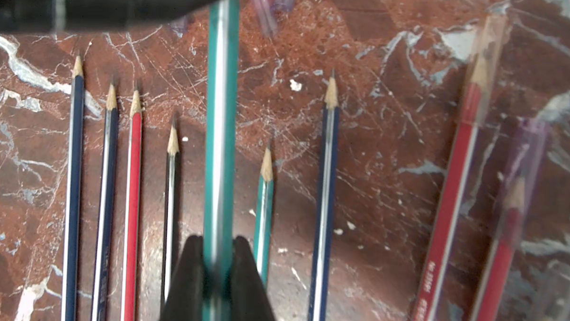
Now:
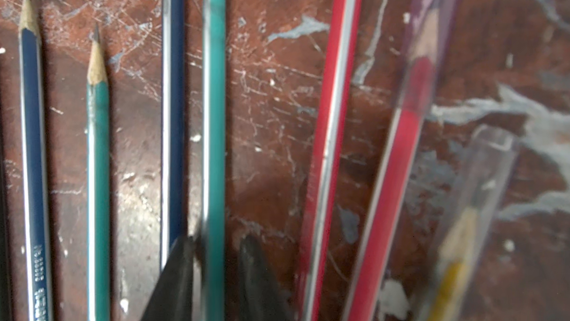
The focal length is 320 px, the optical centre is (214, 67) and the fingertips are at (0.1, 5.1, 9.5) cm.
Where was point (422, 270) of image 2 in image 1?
out of view
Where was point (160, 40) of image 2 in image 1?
[317, 157]
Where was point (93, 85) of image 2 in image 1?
[268, 182]
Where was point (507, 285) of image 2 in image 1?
out of view
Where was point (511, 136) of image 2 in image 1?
out of view
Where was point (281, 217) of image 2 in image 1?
[403, 301]
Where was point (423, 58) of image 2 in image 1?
[515, 208]
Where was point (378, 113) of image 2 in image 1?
[478, 237]
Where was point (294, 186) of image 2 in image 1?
[413, 279]
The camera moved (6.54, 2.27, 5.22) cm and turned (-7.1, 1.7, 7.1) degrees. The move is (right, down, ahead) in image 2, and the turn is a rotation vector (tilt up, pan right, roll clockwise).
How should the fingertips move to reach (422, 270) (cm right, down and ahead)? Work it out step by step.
Match in image 1: out of view, so can't triangulate
Depth by eye ≈ 8.5 cm
Right of the camera ≈ 5.6 cm
Down from the camera ≈ 5.0 cm
From the fingertips = (right, down, depth) - fingertips = (5.6, 5.0, 8.5) - (0.1, 5.1, 9.5) = (5.5, -0.1, -1.0) cm
Between the fingers? no
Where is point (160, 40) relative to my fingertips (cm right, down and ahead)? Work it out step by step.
Match in image 1: (317, 157)
Lens distortion: small
Corrected for the turn = (317, 157) rotated by (7.1, -1.7, -7.1) degrees = (312, 103)
Parallax in x = 312 - 160 = 152 px
Pixels from centre = 312 - 214 = 98 px
Depth = (focal length · move right - pixels from centre · move ahead) / parallax = (320 · 6.54 - 98 · 5.22) / 152 = (2092.8 - 511.56) / 152 = 1581.24 / 152 = 10.4 cm
Right of the camera = (x - centre x) · depth / focal length = (160 - 214) · 10.4 / 320 = -1.8 cm
Down from the camera = (y - centre y) · depth / focal length = (40 - 67) · 10.4 / 320 = -0.9 cm
From the fingertips = (right, down, depth) - fingertips = (-1.8, -0.9, 10.4) - (0.1, 5.1, 9.5) = (-1.9, -6.0, 0.9) cm
Between the fingers? no
